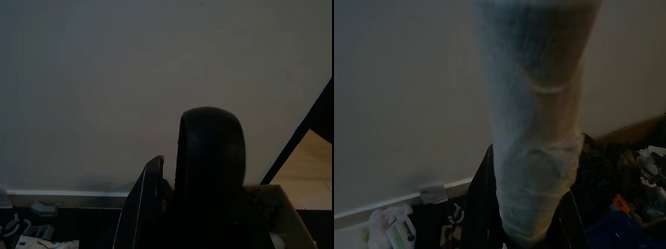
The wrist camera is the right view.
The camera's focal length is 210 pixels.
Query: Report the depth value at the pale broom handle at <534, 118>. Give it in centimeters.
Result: Roughly 5.2 cm.
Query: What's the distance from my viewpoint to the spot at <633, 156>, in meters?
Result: 0.572 m, roughly.
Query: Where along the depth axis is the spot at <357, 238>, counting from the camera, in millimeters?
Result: Around 706 mm.
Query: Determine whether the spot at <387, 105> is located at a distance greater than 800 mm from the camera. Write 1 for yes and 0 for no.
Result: 0
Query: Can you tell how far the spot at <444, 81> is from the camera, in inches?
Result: 17.6 in from the camera.
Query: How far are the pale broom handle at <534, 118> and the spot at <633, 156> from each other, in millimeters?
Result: 643 mm or so.
